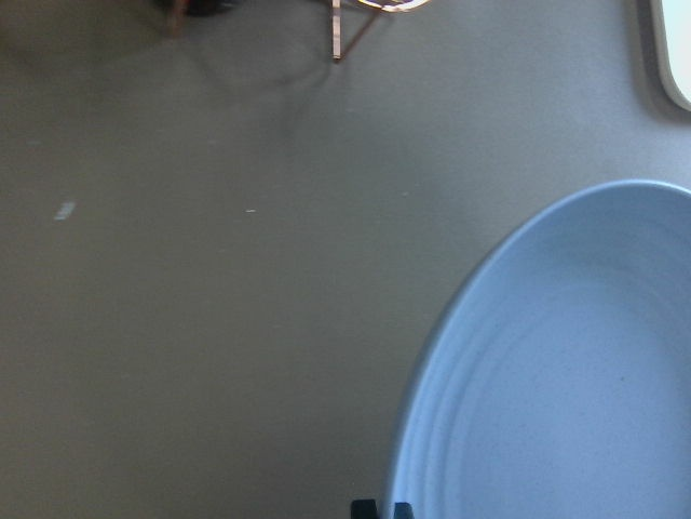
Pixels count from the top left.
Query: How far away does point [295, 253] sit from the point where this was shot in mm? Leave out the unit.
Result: 278
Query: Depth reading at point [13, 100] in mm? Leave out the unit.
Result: 235
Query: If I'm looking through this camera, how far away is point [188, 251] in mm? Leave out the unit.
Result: 257
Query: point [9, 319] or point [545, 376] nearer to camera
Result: point [545, 376]
